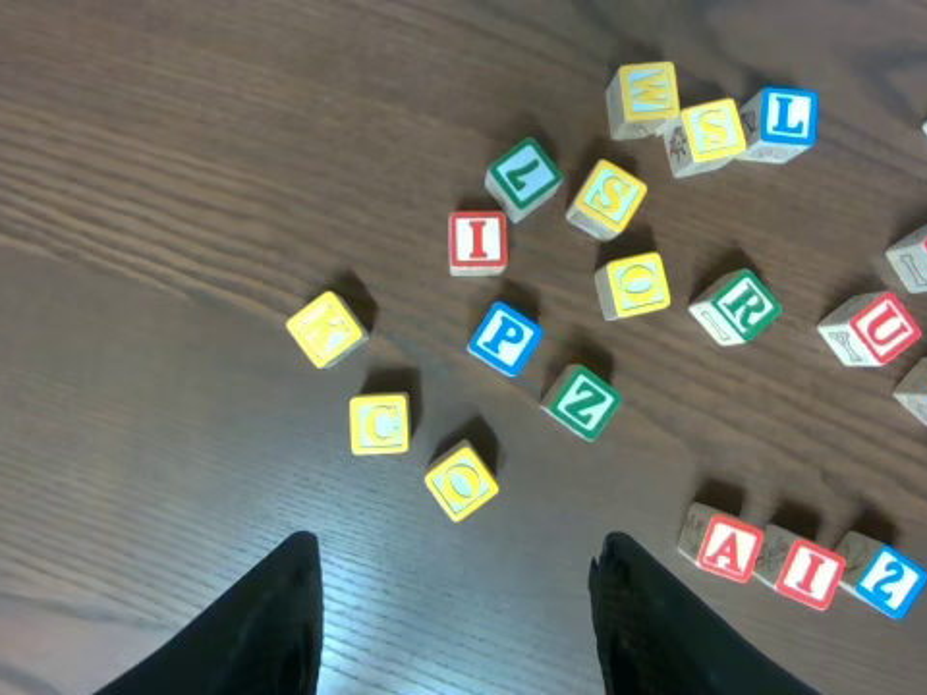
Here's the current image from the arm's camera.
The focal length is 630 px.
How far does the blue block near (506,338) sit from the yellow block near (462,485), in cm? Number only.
8.0
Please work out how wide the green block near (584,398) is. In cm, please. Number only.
3.6
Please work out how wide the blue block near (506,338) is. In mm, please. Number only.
29
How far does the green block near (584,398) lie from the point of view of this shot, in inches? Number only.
13.0
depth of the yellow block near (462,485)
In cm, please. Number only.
32.8
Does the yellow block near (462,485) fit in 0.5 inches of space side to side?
nope
